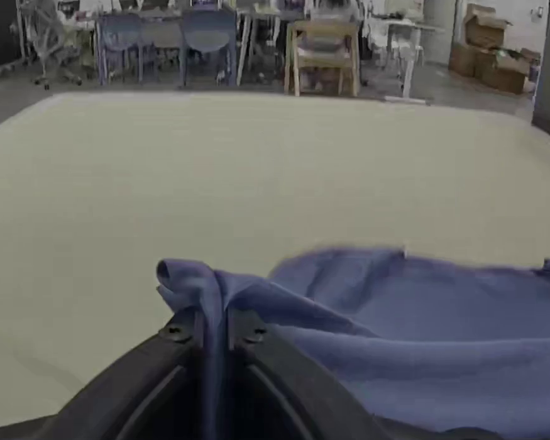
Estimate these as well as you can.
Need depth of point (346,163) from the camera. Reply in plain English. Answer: 2.6 feet, roughly.
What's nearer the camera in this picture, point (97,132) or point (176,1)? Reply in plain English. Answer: Point (97,132) sits closer.
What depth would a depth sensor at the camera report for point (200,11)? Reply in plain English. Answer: It's about 8.1 feet away.
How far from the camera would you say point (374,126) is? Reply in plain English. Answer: The camera is 3.4 feet from point (374,126).
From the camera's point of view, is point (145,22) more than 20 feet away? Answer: No
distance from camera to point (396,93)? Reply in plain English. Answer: About 11.8 feet.
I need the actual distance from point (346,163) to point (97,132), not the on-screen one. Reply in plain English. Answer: About 2.2 feet.
